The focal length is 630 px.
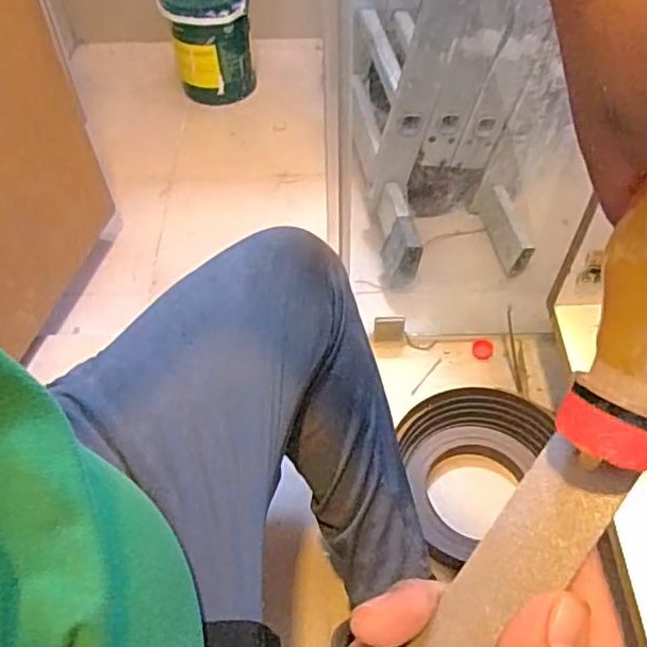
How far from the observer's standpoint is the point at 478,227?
118.0 centimetres

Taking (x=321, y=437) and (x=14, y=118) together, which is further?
(x=14, y=118)

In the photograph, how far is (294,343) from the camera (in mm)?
547

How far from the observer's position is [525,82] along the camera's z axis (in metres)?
0.982

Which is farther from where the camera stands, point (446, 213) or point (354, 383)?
point (446, 213)

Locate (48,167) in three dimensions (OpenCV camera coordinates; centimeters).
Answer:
(-42.1, -23.4, 96.9)

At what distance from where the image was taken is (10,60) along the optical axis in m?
0.858

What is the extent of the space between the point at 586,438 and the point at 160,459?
0.359 m

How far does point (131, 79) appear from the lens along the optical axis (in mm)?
1523

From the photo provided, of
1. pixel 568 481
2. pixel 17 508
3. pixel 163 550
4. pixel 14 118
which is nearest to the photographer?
pixel 568 481

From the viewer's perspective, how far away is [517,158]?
3.563 ft

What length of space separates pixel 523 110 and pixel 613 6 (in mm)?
943

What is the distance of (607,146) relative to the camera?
0.572 feet

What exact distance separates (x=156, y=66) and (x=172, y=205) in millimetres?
473

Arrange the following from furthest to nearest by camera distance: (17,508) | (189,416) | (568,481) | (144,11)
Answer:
1. (144,11)
2. (189,416)
3. (17,508)
4. (568,481)

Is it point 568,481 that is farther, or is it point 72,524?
point 72,524

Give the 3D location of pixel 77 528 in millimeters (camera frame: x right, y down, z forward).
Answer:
(-114, 95, 281)

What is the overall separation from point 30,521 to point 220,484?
0.639 ft

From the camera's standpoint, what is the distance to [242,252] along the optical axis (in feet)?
1.983

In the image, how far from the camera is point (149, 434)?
48.2cm

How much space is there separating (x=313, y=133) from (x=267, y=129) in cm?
10.1

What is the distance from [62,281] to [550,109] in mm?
824

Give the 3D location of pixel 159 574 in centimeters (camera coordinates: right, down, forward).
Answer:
(-9.3, 14.1, 34.2)
